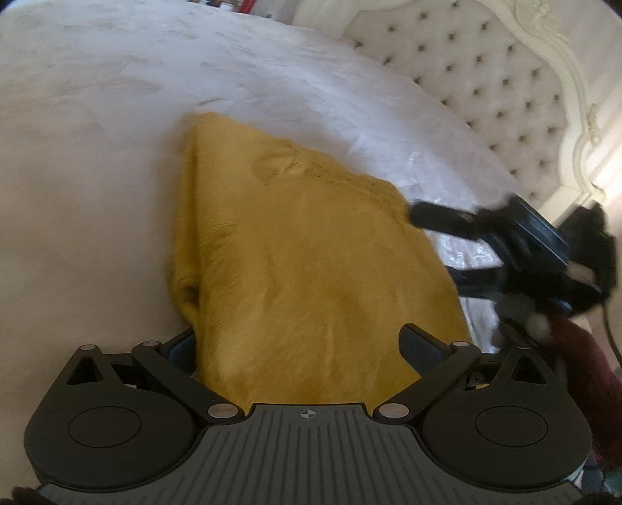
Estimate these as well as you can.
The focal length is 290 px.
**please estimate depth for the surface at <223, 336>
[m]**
0.113 metres

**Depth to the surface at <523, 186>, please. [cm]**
100.8 centimetres

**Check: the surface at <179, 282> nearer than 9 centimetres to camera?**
no

